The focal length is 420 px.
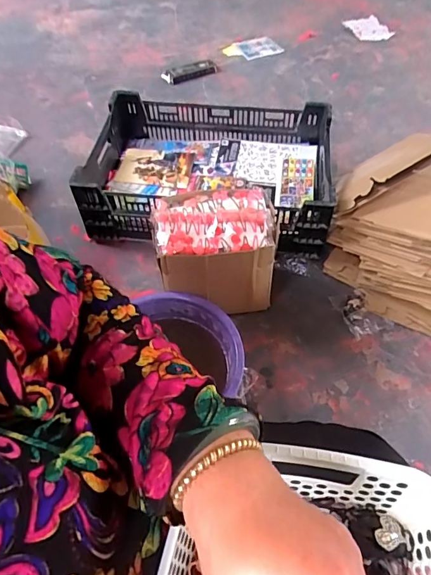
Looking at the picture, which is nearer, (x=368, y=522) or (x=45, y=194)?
(x=368, y=522)

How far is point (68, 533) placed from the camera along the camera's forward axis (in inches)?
7.98

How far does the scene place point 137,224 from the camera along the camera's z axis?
1072 mm

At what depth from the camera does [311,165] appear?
1.124m

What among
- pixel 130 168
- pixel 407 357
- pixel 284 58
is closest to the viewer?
pixel 407 357

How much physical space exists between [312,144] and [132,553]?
113.8 cm

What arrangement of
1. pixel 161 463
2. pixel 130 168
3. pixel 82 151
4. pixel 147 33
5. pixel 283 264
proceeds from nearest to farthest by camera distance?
pixel 161 463
pixel 283 264
pixel 130 168
pixel 82 151
pixel 147 33

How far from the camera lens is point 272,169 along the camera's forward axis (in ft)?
3.803

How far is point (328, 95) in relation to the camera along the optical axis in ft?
4.951

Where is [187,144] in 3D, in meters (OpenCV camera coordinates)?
(-0.082, -0.425, 1.256)

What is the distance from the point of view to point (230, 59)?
65.08 inches

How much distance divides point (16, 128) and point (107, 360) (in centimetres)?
146.3

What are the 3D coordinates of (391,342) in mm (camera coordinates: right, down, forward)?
(387, 121, 918)

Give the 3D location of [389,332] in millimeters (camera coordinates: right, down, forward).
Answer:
(387, 101, 929)

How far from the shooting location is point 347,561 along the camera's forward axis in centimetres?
18.8

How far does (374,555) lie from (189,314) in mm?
615

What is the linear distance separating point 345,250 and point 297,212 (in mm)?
150

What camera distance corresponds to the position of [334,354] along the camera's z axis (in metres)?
0.905

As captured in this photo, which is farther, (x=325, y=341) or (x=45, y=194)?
(x=45, y=194)

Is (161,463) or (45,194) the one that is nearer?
(161,463)

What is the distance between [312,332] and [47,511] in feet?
2.620

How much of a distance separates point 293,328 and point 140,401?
0.731 meters

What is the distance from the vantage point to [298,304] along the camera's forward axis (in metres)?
0.981
